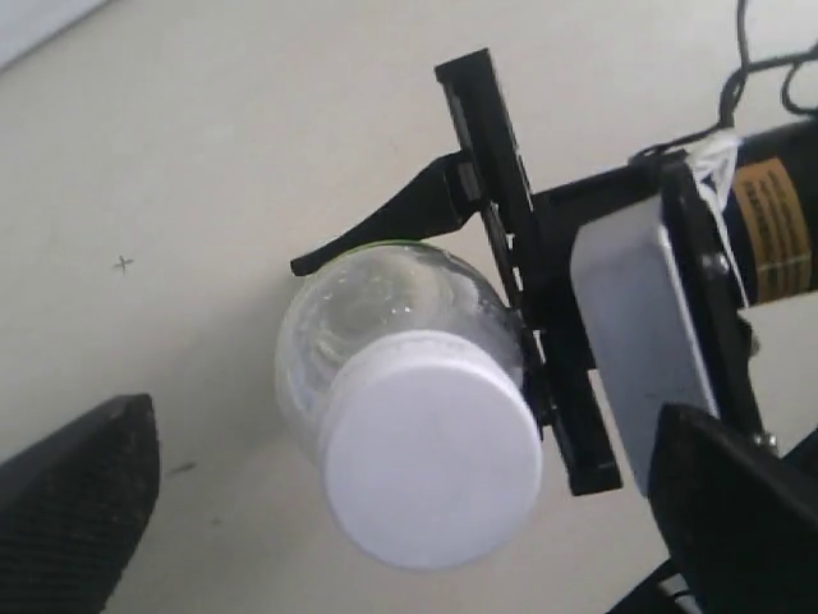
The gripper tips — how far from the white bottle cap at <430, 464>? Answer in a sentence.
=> The separation between the fingertips and the white bottle cap at <430, 464> measures 1.8 cm.
